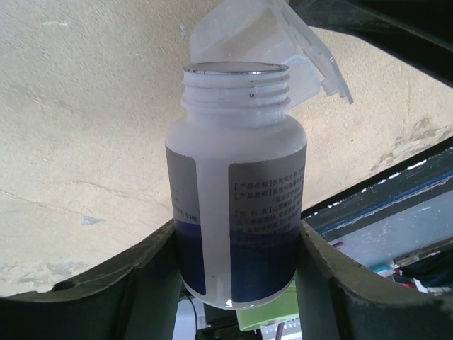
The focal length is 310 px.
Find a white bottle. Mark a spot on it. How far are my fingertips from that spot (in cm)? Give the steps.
Where the fingertips would meet: at (239, 222), depth: about 14.8 cm
White bottle: at (235, 144), depth: about 8.9 cm
Forward = object depth - fingertip depth = 8.9 - 14.8 = -5.9 cm
Right of the fingertips: about 0.2 cm
Down from the fingertips: about -3.2 cm
Total distance = sqrt(forward^2 + right^2 + down^2) = sqrt((-5.9)^2 + 0.2^2 + (-3.2)^2) = 6.7 cm
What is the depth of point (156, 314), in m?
0.10
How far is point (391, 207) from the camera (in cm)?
37.2
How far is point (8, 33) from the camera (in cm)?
11.6
